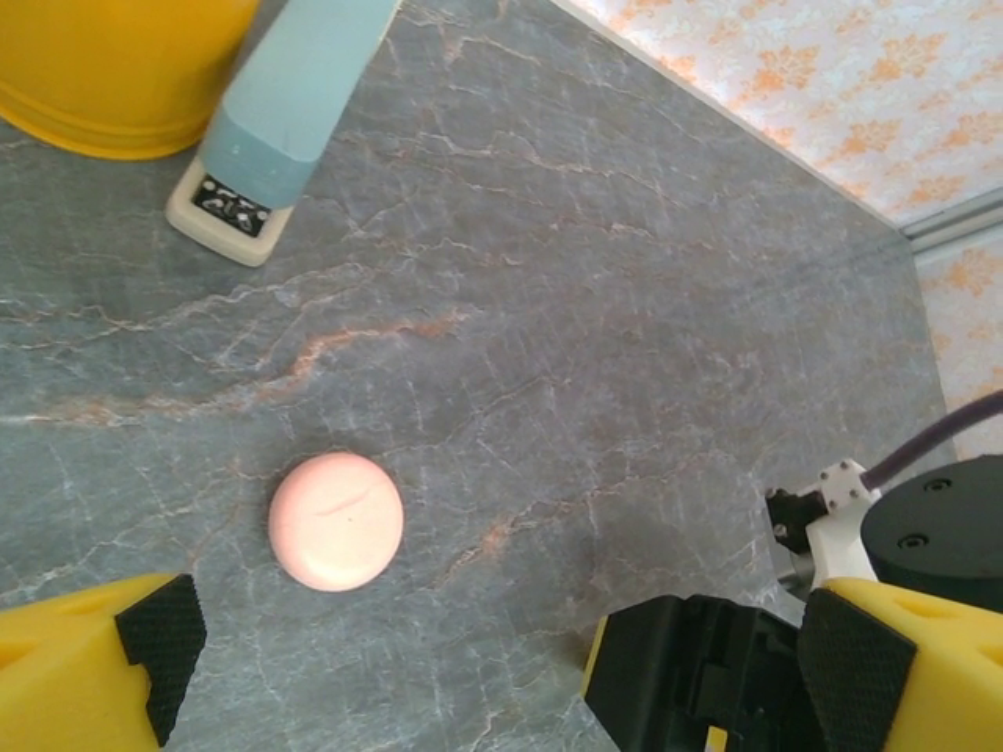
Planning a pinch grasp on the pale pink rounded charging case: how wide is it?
4.7 centimeters.
